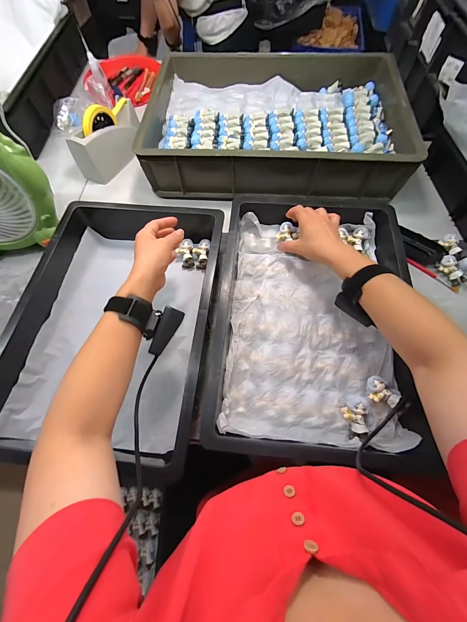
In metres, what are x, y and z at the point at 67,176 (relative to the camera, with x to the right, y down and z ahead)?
(-0.416, -0.336, 0.650)

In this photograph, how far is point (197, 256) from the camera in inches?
20.86

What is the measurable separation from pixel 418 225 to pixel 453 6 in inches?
15.52

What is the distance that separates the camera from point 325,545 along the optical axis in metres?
0.20

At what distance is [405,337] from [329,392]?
0.478ft

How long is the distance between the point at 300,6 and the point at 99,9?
117.1 centimetres

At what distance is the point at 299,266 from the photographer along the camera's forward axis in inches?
19.66

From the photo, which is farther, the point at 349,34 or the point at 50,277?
the point at 349,34

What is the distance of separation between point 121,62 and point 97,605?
119.8 centimetres

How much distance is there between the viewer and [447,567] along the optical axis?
16.1cm

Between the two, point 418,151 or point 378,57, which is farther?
point 378,57

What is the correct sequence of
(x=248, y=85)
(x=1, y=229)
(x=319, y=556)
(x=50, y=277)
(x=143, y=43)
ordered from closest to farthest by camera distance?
(x=319, y=556) < (x=50, y=277) < (x=1, y=229) < (x=248, y=85) < (x=143, y=43)

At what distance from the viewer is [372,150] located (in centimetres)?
55.3

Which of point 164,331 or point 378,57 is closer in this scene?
point 164,331

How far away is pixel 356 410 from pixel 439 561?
21.1cm

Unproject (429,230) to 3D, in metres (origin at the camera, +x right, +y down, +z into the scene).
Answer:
(0.429, -0.177, 0.569)

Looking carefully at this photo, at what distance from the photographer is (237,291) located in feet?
1.54

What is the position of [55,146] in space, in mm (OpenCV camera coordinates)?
(-486, -450, 708)

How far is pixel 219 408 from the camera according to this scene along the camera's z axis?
39.1 centimetres

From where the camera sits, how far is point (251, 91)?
26.67 inches

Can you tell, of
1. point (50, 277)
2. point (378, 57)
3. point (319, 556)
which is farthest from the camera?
point (378, 57)

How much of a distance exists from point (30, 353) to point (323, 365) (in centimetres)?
47.7

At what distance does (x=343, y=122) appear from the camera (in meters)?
0.59
